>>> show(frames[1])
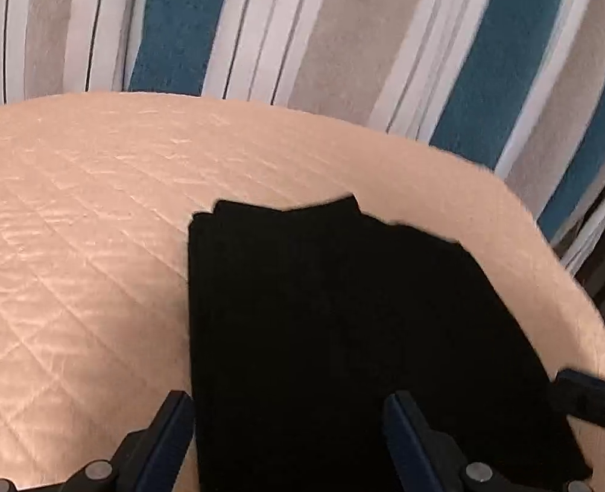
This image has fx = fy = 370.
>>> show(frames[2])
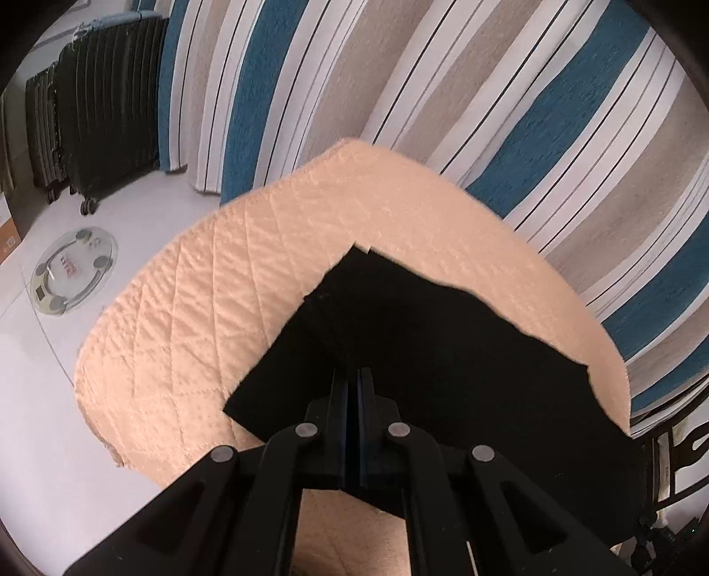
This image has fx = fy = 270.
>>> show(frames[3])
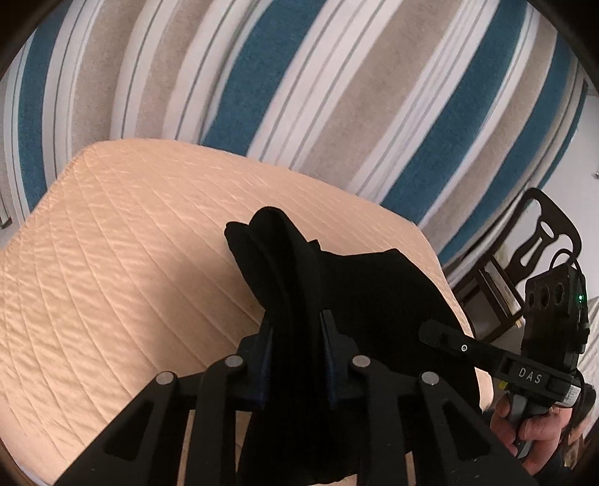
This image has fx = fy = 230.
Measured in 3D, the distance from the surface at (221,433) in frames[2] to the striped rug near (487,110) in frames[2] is 582 millimeters.
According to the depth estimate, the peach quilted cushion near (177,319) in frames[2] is 133 millimeters from the camera.
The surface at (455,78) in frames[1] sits 594 millimeters from the camera.
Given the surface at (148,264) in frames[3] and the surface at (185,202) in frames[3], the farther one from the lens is the surface at (185,202) in frames[3].
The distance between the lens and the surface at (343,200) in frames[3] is 470 millimeters.
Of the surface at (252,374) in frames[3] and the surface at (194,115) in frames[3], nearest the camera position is the surface at (252,374) in frames[3].
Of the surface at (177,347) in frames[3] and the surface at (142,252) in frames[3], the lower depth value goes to the surface at (177,347) in frames[3].
